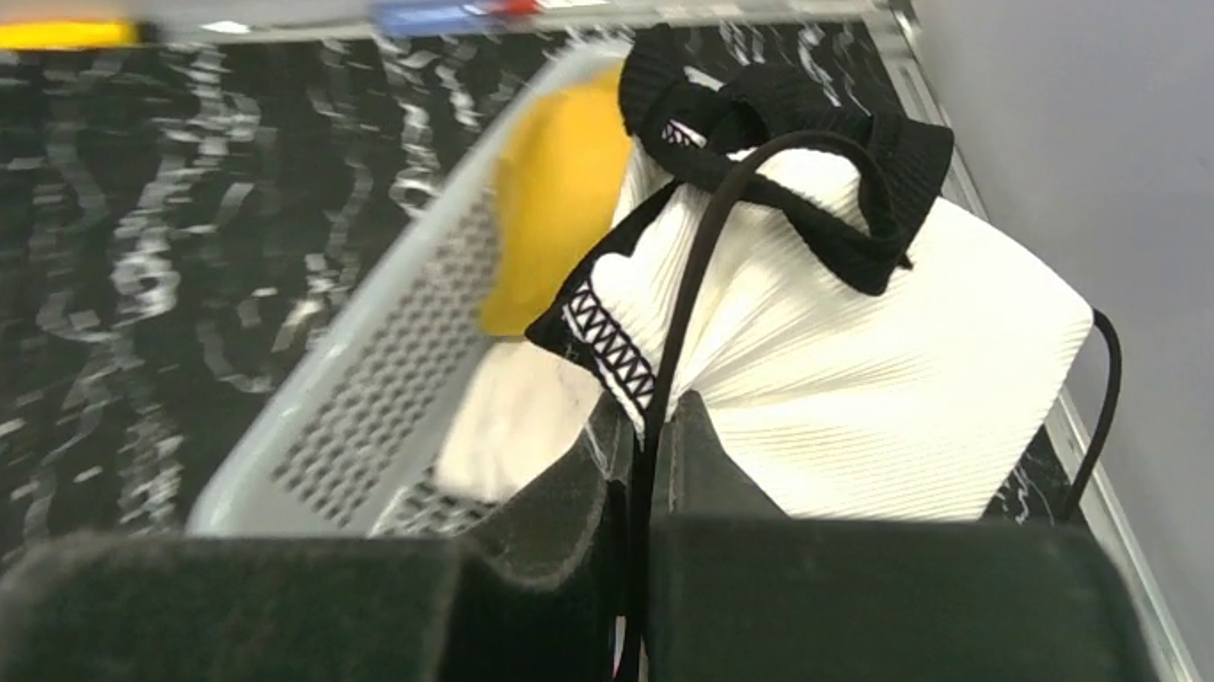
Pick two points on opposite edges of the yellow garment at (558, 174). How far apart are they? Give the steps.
Actual size ≈ 14.5 cm
Edge pixels: (515, 337), (583, 85)
Size in the image = √((583 - 515)² + (337 - 85)²) = 261 px
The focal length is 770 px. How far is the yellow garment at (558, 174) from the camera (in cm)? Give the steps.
Distance from the camera = focal length × actual size / size in the image = 770 × 14.5 / 261 = 42.8 cm
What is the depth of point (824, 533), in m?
0.034
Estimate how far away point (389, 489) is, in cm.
40.6
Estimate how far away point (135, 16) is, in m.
0.514
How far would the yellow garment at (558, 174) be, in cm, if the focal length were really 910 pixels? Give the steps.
Distance from the camera = focal length × actual size / size in the image = 910 × 14.5 / 261 = 50.6 cm
